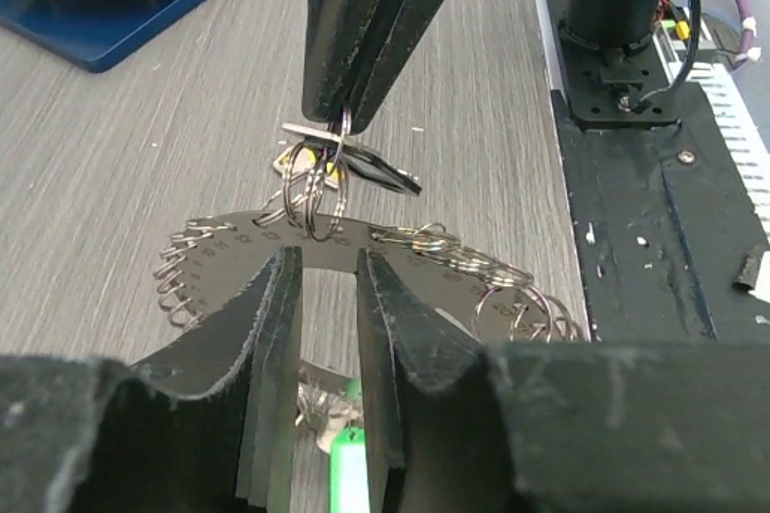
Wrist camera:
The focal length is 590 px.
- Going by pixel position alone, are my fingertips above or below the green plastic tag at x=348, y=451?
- above
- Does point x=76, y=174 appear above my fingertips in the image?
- yes
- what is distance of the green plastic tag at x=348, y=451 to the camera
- approx. 26.5 centimeters
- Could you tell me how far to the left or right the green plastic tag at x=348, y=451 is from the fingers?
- 0.6 centimeters right
